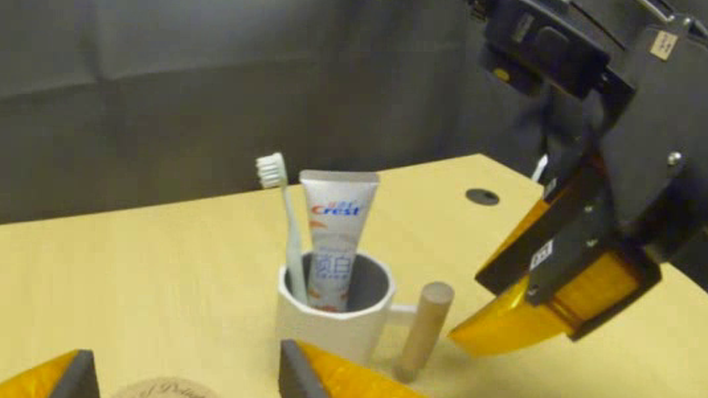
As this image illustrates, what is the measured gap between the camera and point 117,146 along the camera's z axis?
61.7cm

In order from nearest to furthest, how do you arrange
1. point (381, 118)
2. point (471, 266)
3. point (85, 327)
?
point (85, 327)
point (471, 266)
point (381, 118)

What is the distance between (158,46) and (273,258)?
430mm

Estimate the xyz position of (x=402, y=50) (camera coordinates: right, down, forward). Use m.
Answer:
(0.119, -0.327, 0.814)

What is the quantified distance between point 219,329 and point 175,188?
0.410m

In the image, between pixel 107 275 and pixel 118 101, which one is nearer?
pixel 107 275

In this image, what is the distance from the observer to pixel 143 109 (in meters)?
0.616

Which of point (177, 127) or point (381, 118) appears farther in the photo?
point (381, 118)

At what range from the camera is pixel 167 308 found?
38.4 centimetres

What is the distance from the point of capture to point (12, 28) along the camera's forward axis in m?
0.455

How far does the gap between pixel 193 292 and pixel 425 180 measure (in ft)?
1.572

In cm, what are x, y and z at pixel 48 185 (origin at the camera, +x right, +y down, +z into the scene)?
(-51.1, -2.2, 58.0)

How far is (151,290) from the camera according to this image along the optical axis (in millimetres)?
401

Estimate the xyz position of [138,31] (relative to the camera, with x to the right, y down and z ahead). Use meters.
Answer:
(-0.324, -0.312, 0.564)

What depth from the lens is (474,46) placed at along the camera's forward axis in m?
0.904

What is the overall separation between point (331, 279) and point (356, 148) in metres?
0.552

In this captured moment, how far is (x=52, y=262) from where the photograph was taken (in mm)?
408

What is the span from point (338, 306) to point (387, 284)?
44 mm

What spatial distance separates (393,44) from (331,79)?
0.164 meters

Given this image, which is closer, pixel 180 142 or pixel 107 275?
pixel 107 275

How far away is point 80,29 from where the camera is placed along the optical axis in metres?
0.516

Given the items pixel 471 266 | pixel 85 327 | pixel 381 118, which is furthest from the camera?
pixel 381 118

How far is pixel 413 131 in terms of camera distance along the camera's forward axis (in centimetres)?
89.7
